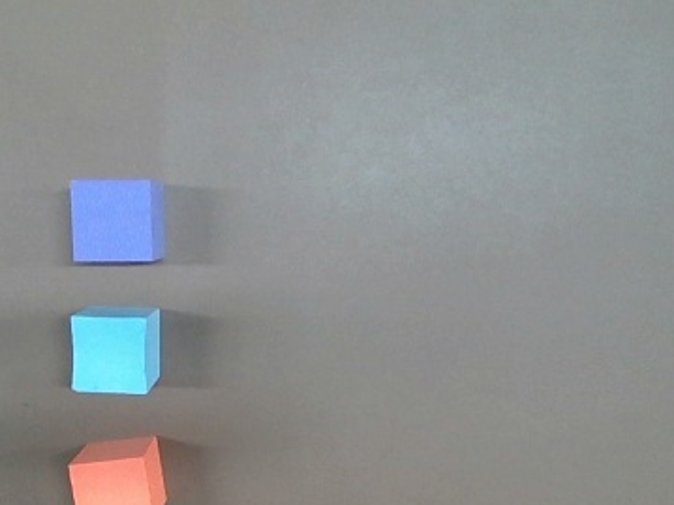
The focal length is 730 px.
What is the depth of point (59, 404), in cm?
63.1
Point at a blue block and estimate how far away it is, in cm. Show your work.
Pixel: (117, 216)
Opposite edges: (72, 221), (162, 221)
Apparent span = 162 - 72 = 90 px
Physical span ~ 6.6 cm
Distance = focal length * physical span / apparent span = 730 * 6.6 / 90 = 53.5 cm
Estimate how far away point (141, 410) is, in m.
0.63
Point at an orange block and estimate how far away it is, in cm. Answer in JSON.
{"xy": [117, 479], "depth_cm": 58.2}
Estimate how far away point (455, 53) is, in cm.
56.1
